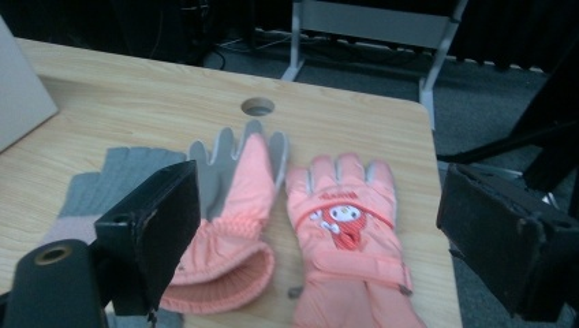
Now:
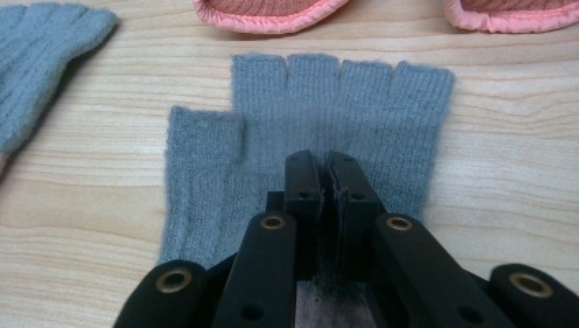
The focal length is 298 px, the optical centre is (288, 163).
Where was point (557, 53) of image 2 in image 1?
out of view
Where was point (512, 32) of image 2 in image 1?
out of view
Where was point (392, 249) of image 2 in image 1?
on the gripper
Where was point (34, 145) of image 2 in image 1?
out of view
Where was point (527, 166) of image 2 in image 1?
out of view
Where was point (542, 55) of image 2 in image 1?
out of view
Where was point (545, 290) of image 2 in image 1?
on the gripper
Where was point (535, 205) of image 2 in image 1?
out of view
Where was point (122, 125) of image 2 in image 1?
out of view
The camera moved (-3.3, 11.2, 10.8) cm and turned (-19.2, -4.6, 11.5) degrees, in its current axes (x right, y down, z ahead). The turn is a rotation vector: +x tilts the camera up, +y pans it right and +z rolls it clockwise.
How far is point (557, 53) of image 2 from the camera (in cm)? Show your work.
In image 1: out of view, so can't triangulate
Estimated depth ~ 13.1 cm
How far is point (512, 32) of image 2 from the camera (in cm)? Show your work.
In image 1: out of view, so can't triangulate
Estimated depth ~ 13.7 cm
